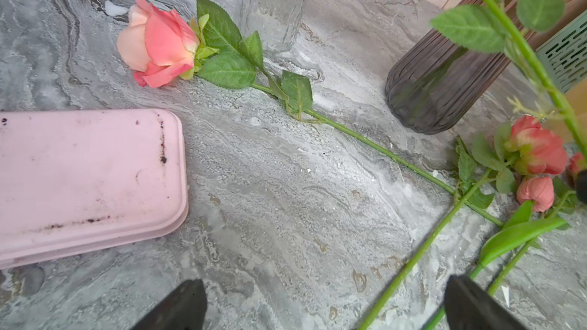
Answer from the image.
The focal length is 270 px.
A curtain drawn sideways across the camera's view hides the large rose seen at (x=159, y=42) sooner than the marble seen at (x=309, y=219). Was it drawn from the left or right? left
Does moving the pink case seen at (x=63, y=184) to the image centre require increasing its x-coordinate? yes
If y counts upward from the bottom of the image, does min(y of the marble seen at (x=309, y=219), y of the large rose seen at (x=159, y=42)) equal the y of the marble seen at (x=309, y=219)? yes
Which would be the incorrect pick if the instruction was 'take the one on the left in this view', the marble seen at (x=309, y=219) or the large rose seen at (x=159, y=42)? the marble
